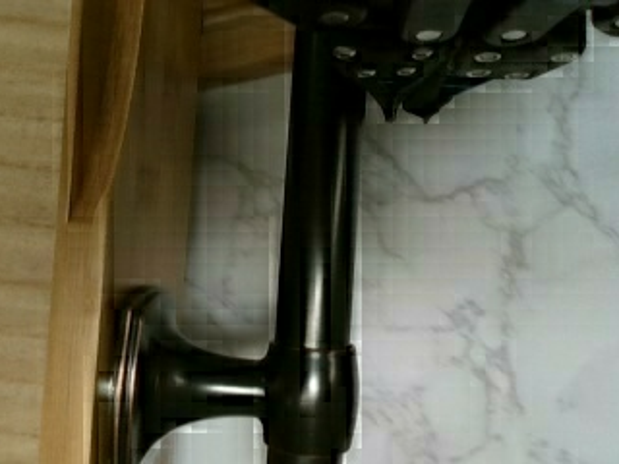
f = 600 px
depth order the spot at pixel [438, 381] vs the spot at pixel [244, 385] - farther - The spot at pixel [438, 381]
the spot at pixel [571, 314] camera range - 24.3cm
distance from camera to the spot at pixel [194, 289] - 24.5cm
the spot at pixel [414, 246] range from camera - 24.3cm
